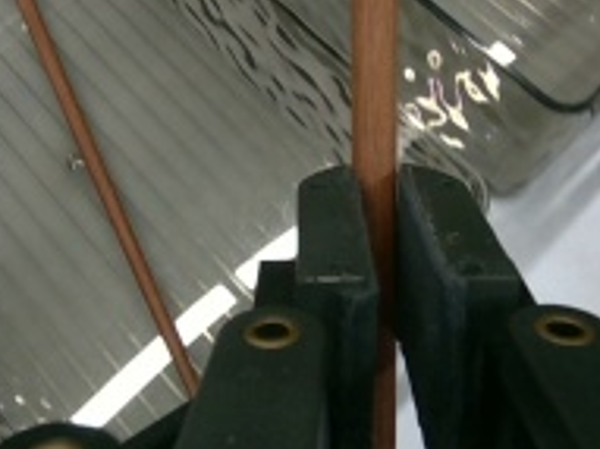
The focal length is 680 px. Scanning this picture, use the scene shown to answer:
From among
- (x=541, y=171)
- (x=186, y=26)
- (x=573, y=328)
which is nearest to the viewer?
(x=573, y=328)

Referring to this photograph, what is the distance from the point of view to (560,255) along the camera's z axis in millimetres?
258

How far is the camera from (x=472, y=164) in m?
0.26

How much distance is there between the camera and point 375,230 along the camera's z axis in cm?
9.4

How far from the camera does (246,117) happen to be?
277 millimetres

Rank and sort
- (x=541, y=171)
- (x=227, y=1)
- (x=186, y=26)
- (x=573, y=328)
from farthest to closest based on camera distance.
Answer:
(x=186, y=26)
(x=541, y=171)
(x=227, y=1)
(x=573, y=328)

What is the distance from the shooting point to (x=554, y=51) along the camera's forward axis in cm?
28.6

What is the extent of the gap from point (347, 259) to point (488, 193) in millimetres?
200

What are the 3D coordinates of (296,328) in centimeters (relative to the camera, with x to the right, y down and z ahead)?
(0.0, 1.1, 7.1)

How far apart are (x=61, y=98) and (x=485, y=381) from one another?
0.24m

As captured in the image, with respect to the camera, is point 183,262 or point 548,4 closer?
point 183,262

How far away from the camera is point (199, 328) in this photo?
0.818ft

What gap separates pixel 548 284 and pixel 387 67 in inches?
7.40

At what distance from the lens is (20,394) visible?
0.24 m

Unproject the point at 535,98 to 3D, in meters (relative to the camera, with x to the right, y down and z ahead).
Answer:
(0.069, -0.037, 0.195)

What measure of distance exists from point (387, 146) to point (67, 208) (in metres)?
0.20

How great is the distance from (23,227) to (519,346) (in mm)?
234

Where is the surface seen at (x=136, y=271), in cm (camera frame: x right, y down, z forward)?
(-5.9, 1.7, 25.3)

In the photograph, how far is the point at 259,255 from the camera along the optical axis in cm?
25.7

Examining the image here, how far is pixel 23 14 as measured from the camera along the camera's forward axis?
0.961 ft

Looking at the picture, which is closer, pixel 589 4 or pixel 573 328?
pixel 573 328

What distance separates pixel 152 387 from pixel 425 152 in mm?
139

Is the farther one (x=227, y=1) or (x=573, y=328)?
(x=227, y=1)
